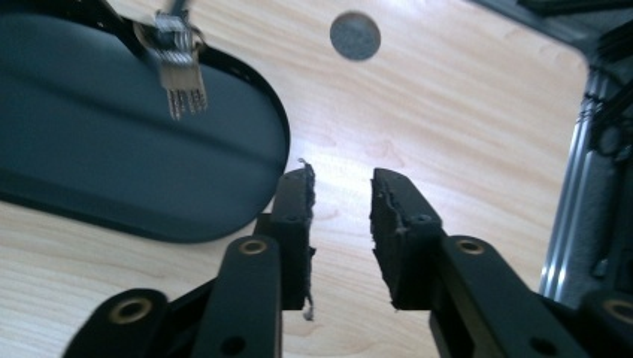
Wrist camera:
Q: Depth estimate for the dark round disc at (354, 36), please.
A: around 31 centimetres
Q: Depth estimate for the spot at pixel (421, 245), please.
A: around 8 centimetres
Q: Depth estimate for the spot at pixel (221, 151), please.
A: around 27 centimetres
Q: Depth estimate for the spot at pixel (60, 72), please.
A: around 26 centimetres
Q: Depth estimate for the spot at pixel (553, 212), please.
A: around 33 centimetres
